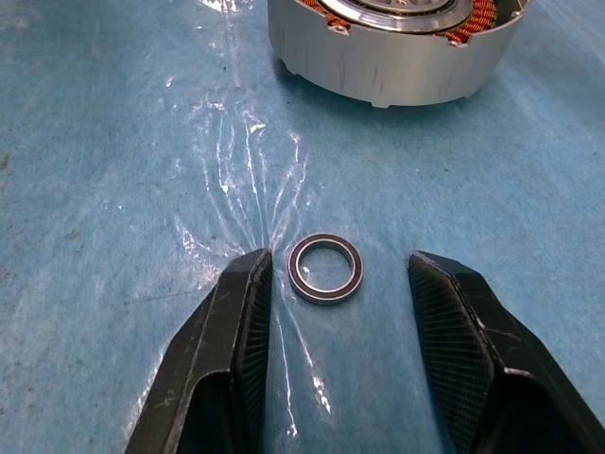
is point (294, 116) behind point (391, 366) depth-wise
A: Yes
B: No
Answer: A: Yes
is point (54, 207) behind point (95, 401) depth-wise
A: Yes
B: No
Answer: A: Yes
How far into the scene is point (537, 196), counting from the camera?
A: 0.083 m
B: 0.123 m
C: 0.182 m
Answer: B: 0.123 m
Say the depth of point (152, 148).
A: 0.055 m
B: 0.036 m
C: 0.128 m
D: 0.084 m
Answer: C: 0.128 m
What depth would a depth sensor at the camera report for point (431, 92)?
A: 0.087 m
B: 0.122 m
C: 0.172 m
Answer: B: 0.122 m
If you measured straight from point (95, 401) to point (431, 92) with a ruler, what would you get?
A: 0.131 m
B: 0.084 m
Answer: A: 0.131 m
